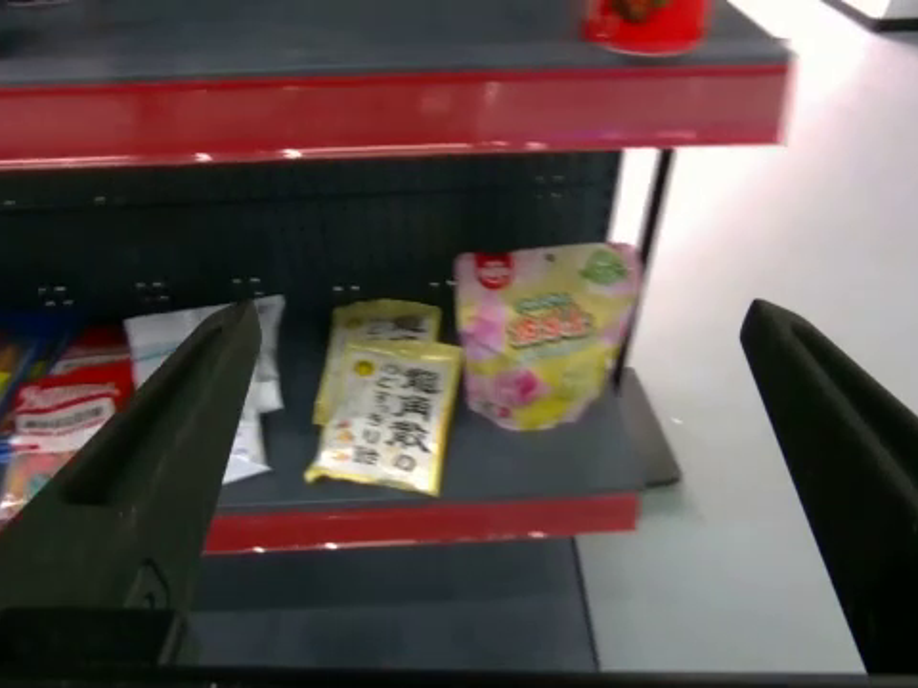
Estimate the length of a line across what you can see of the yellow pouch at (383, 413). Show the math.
Physical span ≈ 12.2 cm
Opposite edges: (337, 405), (448, 425)
Span in pixels = √((448 - 337)² + (425 - 405)²) = 113 px
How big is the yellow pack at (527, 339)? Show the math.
Physical span ≈ 16.5 cm
Opposite edges: (463, 345), (627, 331)
Span in pixels = √((627 - 463)² + (345 - 331)²) = 165 px
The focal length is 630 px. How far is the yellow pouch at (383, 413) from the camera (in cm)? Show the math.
Depth = focal length · physical span / span in pixels = 630 · 12.2 / 113 = 68.0 cm
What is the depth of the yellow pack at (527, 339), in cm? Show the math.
Depth = focal length · physical span / span in pixels = 630 · 16.5 / 165 = 63.0 cm
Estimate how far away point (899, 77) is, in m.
2.31
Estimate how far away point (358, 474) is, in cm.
62.2
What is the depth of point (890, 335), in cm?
150.0
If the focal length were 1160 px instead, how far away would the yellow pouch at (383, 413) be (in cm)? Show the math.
Depth = focal length · physical span / span in pixels = 1160 · 12.2 / 113 = 125.2 cm
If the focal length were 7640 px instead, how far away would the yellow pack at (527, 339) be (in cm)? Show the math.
Depth = focal length · physical span / span in pixels = 7640 · 16.5 / 165 = 764.0 cm
